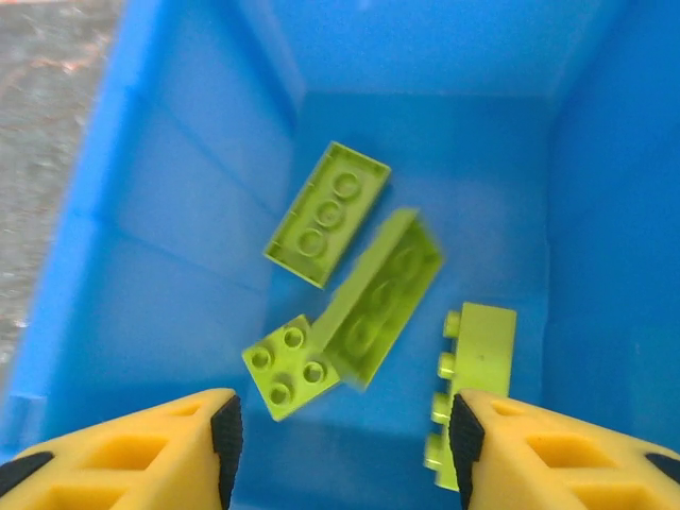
(1) If you compare how far the blue bin @ (521, 117) and the olive-green lego @ (480, 366) are from the gripper's fingertips, which one is closer?
Solution: The olive-green lego.
(2) If the gripper's fingertips can travel only 17 cm, is the narrow green brick @ (310, 241) within reach? Write 1 for yes and 0 for no.
Solution: 1
